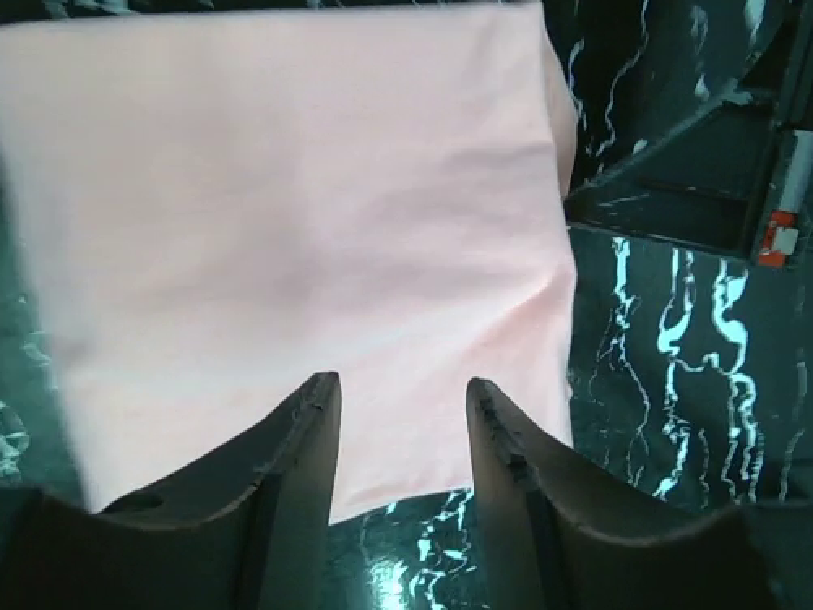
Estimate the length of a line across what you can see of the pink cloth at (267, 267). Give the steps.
True size ≈ 21.2 cm
Edges: (28, 277), (571, 256)
Size in the image = sqrt((571 - 28)^2 + (277 - 256)^2) = 543 px
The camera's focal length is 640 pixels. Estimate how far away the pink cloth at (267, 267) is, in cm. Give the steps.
Depth = focal length * true size / size in the image = 640 * 21.2 / 543 = 25.0 cm
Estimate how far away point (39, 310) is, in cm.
23.2
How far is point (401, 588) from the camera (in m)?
0.358
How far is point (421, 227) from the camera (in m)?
0.273
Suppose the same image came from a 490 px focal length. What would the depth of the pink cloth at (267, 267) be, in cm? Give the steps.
Depth = focal length * true size / size in the image = 490 * 21.2 / 543 = 19.1 cm
